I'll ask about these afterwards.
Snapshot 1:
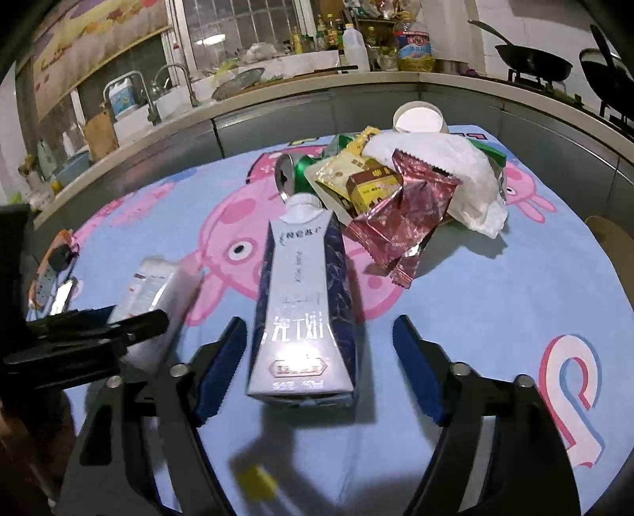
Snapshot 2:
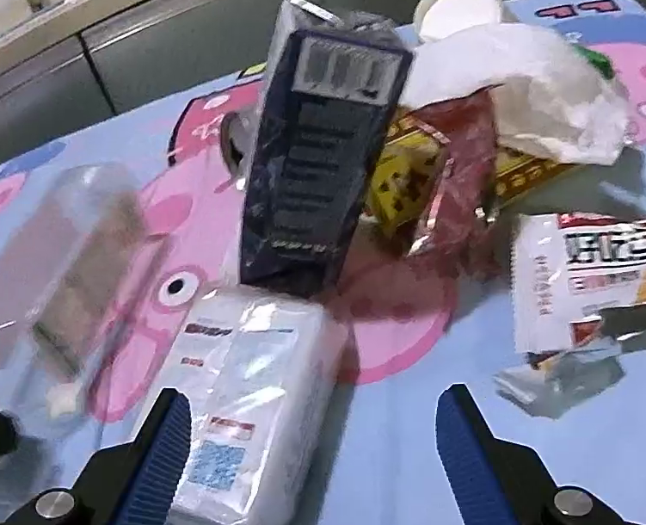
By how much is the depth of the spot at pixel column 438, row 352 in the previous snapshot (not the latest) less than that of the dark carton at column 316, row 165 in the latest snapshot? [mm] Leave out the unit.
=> 109
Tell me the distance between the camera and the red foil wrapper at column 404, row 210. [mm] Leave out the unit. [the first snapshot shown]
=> 153
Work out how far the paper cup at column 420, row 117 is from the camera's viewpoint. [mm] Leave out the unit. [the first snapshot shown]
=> 196
